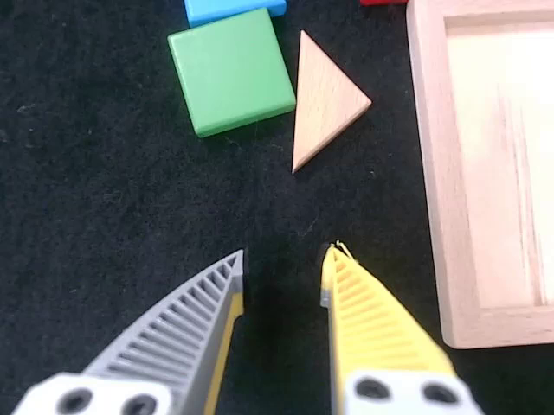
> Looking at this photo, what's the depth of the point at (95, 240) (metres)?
Roughly 0.135 m from the viewpoint.
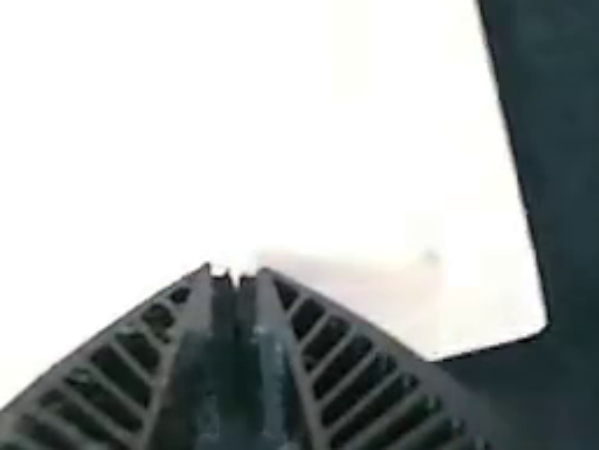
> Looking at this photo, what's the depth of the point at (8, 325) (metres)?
Roughly 0.136 m from the viewpoint.
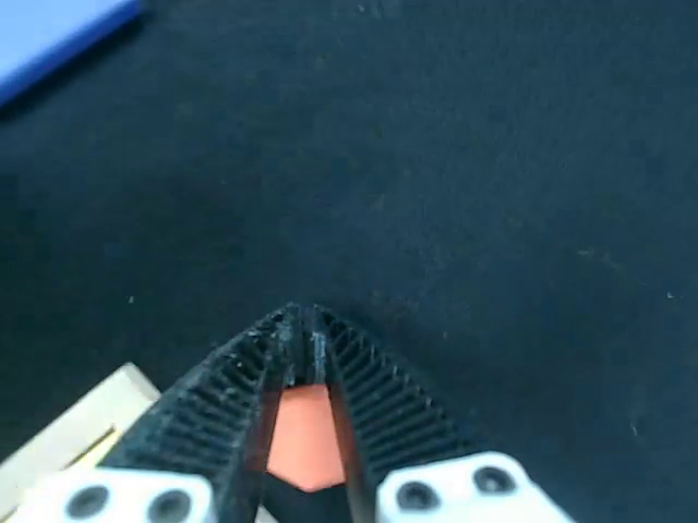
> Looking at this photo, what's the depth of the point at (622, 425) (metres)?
Roughly 0.162 m from the viewpoint.
